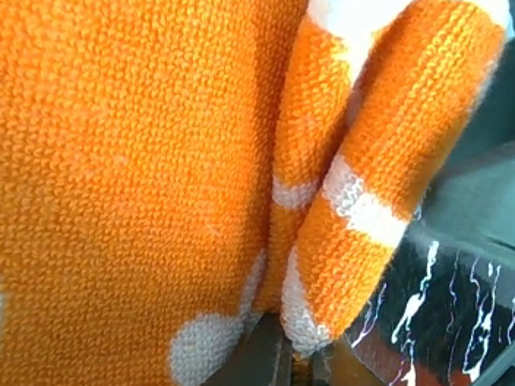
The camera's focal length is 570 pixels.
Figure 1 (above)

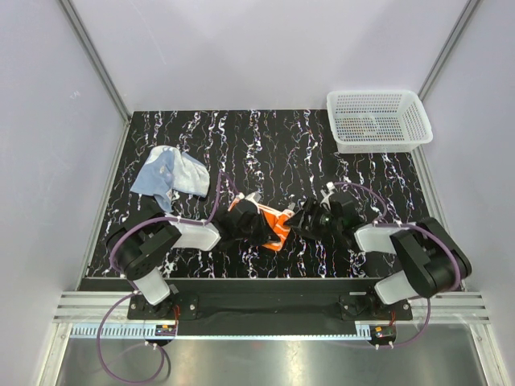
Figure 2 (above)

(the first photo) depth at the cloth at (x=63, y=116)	3.8 inches
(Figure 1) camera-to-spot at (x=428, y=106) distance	4.3 inches
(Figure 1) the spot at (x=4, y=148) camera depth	3.7 inches
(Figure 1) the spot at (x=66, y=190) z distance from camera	3.9 inches
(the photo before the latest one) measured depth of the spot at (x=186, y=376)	4.8 inches
